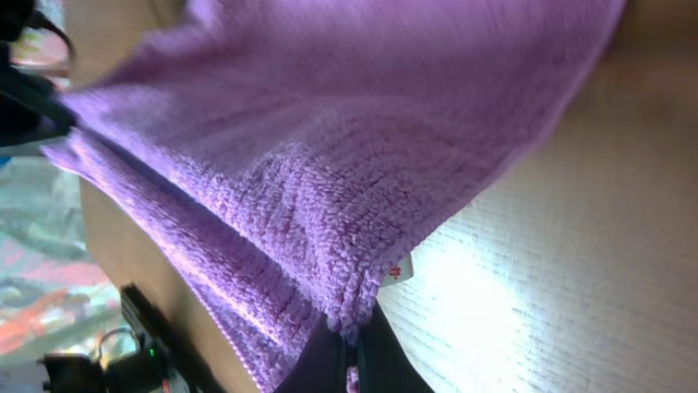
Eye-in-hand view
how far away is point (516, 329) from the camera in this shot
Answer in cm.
Approximately 18.6 centimetres.

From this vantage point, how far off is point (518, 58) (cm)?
It's about 16.5 centimetres away.

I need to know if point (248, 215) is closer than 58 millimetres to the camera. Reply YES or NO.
NO

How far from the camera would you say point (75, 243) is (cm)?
I'd estimate 109.7 centimetres.

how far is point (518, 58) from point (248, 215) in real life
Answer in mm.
It's about 142 millimetres.

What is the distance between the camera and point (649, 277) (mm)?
That's 146 millimetres.

